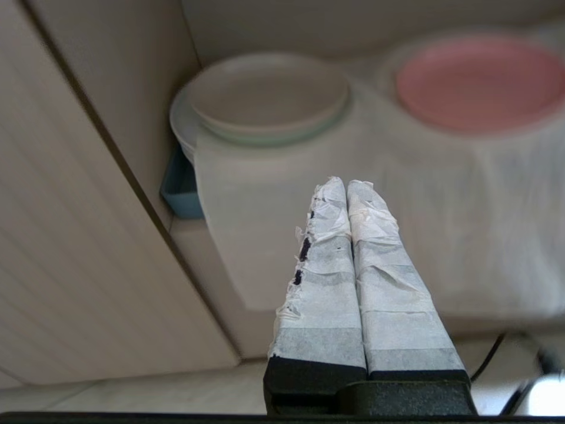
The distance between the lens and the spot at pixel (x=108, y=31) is 15 inches.
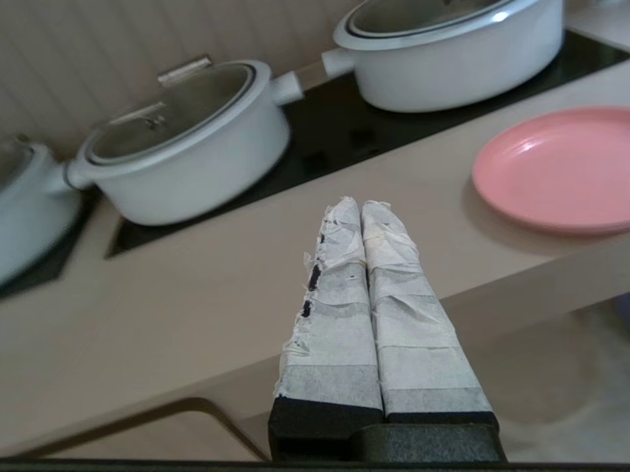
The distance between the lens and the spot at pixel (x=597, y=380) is 27 inches.
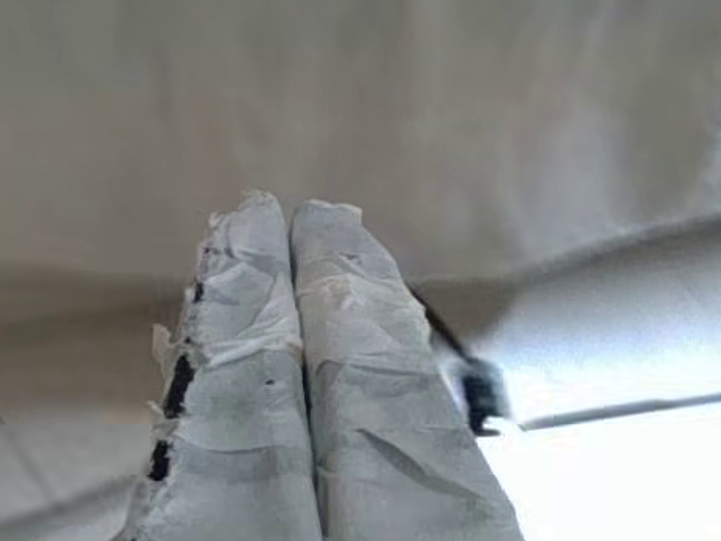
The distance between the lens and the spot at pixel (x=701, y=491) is 24 inches.
